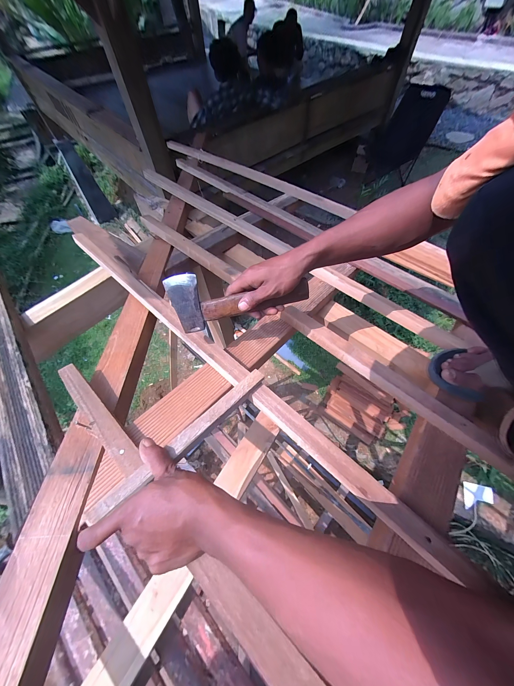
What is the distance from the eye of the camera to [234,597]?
249 mm

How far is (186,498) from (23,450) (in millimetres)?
311

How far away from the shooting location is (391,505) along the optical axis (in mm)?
314

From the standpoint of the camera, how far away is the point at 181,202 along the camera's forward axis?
2.712ft

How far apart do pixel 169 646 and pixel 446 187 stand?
1.357 metres

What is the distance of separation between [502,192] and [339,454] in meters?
0.360

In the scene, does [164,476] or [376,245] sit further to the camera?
[376,245]

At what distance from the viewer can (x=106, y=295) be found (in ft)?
2.563

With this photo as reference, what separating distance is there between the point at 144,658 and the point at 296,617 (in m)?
0.979

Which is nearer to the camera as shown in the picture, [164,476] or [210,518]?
[210,518]

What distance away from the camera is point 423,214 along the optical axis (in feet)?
1.107

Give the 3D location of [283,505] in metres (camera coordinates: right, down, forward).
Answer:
(0.257, 1.552, 2.215)

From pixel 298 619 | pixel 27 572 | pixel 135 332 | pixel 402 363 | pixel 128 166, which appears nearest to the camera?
pixel 298 619

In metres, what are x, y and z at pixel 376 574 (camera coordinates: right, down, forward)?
(0.083, 0.160, 0.160)

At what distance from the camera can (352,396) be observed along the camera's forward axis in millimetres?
2625

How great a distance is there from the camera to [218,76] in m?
1.593

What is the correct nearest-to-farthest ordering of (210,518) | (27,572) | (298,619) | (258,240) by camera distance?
(298,619) < (210,518) < (27,572) < (258,240)

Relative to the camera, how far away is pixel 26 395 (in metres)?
0.436

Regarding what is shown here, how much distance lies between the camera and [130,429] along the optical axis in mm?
366

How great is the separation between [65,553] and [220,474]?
699 millimetres

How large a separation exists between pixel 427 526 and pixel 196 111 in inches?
105.31

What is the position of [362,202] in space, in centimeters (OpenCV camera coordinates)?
(102.0, -135.2, 223.2)

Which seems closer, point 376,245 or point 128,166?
point 376,245
